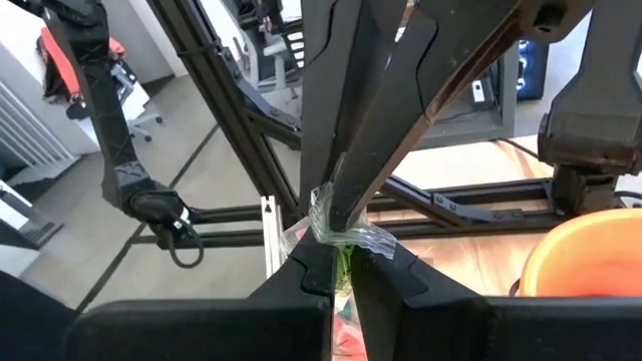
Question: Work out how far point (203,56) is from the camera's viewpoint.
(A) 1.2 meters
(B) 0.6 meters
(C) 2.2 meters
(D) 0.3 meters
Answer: (D)

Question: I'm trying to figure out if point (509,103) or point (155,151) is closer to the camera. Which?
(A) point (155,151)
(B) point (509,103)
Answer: (B)

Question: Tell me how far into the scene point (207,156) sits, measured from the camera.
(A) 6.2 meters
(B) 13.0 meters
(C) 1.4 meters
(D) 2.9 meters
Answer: (D)

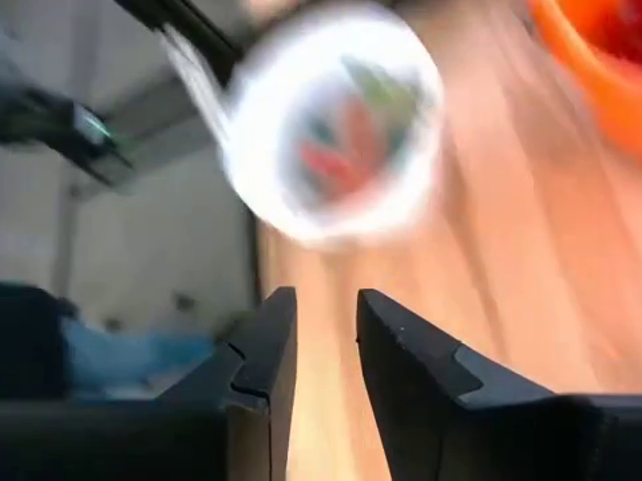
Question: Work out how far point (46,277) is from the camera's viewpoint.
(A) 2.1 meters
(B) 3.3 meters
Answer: (A)

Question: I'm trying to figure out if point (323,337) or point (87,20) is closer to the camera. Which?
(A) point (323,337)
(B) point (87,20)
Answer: (A)

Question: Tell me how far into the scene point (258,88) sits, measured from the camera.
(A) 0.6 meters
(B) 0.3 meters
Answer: (B)

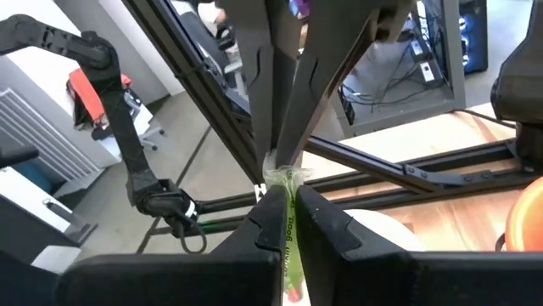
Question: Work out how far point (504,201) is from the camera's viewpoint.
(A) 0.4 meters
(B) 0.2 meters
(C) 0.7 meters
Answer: (A)

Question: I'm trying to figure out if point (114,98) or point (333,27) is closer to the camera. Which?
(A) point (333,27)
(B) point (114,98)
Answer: (A)

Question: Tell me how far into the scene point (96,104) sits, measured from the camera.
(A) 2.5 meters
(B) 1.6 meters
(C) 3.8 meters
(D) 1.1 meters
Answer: (C)

